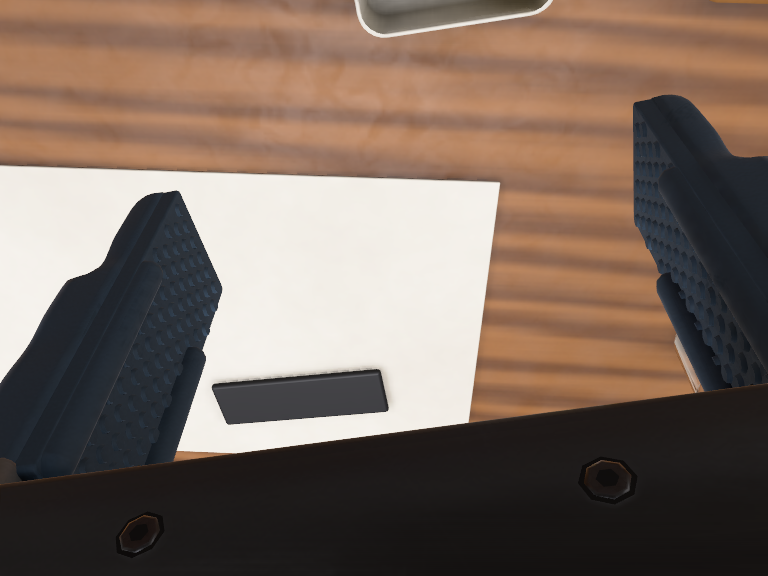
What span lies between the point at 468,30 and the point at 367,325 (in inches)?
11.45

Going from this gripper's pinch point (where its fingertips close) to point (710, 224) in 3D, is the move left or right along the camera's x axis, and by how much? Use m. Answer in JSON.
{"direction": "right", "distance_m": 0.042}

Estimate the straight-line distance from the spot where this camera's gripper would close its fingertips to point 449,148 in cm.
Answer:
42.8

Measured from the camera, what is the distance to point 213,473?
7.0 cm

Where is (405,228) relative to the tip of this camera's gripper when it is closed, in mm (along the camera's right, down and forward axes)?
(14, -34, 457)

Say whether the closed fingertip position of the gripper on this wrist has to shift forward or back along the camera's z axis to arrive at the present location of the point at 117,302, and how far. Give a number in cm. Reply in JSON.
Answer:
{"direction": "back", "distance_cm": 3.3}

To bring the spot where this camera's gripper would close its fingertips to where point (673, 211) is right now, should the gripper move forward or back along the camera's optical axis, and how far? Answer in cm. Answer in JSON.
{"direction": "back", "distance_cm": 4.2}

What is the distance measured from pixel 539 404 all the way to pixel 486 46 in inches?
15.20

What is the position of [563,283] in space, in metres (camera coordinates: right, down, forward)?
(0.165, -0.004, 0.644)

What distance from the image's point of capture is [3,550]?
0.068 m

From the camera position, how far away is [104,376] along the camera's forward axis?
10.7 cm

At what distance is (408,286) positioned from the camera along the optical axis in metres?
0.647

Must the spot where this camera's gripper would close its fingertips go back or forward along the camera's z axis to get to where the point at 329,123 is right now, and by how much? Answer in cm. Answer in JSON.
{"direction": "forward", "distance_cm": 40.5}

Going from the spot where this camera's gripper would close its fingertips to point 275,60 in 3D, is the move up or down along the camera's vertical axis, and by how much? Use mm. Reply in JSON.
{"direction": "up", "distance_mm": 154}

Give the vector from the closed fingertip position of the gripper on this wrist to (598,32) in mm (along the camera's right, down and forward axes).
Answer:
(151, -167, 355)

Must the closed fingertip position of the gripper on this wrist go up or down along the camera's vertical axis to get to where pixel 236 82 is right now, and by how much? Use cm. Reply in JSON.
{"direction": "up", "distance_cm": 14.1}

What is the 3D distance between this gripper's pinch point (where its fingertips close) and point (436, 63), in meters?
0.404

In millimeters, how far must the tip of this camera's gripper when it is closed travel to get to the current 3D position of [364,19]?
350

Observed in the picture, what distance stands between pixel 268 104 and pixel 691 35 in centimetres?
31.9

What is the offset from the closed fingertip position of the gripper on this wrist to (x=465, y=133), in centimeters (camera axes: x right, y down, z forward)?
(6.0, -10.5, 40.6)
